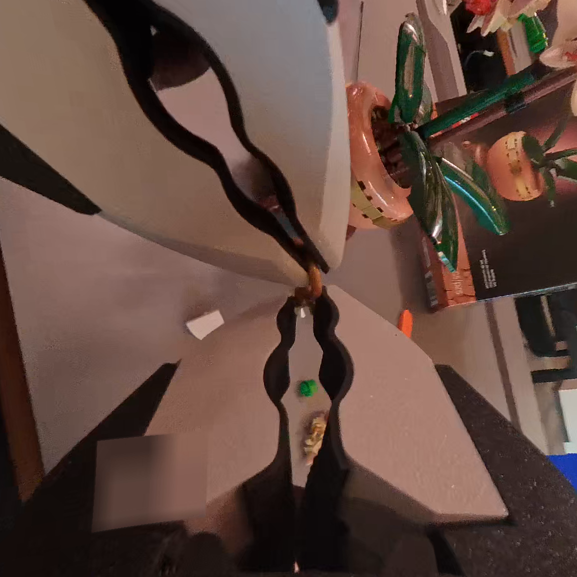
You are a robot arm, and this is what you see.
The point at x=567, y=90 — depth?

Approximately 35.9cm

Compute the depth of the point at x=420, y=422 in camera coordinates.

Approximately 7.5cm

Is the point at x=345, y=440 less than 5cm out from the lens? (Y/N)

N

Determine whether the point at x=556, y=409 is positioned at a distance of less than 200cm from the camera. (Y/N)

N

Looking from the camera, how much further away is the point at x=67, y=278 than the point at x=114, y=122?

Approximately 7.8cm

